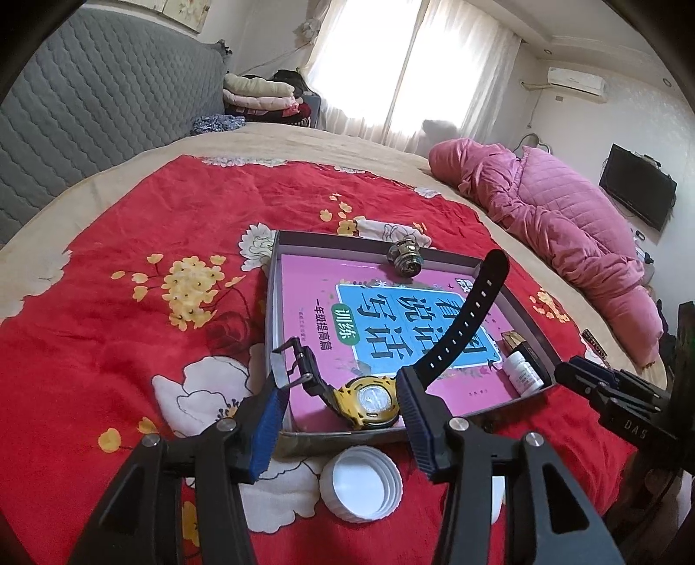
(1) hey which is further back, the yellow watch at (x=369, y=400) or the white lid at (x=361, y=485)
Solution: The yellow watch
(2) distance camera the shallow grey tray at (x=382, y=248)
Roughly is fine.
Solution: 331 millimetres
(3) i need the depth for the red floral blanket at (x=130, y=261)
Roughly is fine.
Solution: 210 millimetres
